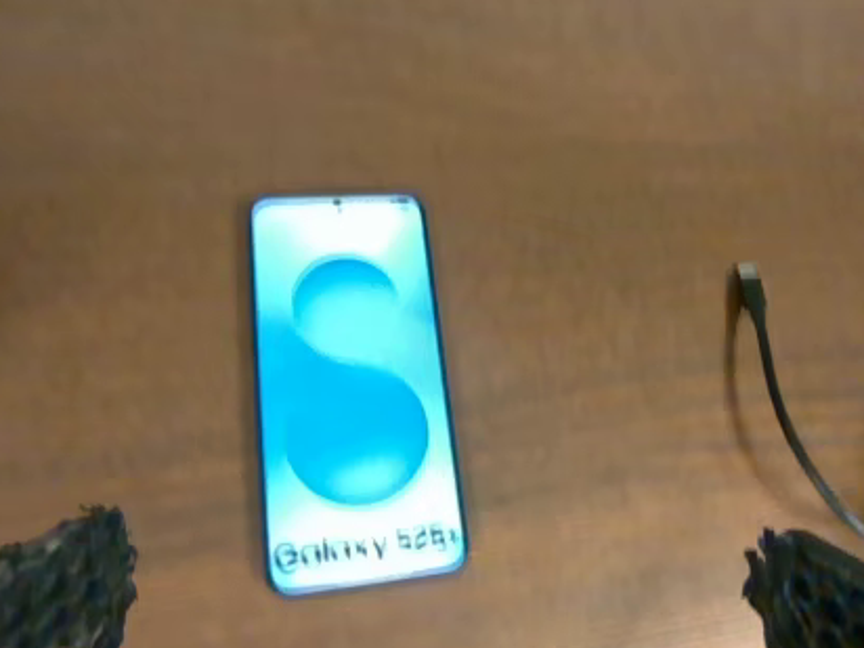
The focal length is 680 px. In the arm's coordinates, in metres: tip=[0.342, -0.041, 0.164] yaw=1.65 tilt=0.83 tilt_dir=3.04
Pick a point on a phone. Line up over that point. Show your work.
Phone: at (359, 468)
Spot straight below the gripper: (362, 569)
Error right in the picture ≈ -0.003 m
Error up in the picture ≈ 0.036 m
Picture right, in the arm's axes = (cos(yaw), sin(yaw)) = (cos(1.65), sin(1.65)) = (-0.079, 0.997)
Picture up, in the arm's axes = (-sin(yaw), cos(yaw)) = (-0.997, -0.079)
Move = error right × picture right + error up × picture up = -0.003 × (-0.079, 0.997) + 0.036 × (-0.997, -0.079) = (-0.036, -0.006) m
New position = tip + move = (0.342, -0.041) + (-0.036, -0.006) = (0.306, -0.047) m
Length of the move = √((-0.036)² + (-0.006)²) = 0.036 m
Lined up before the move (within 0.02 m)? 0.036 ≥ 0.02, so no
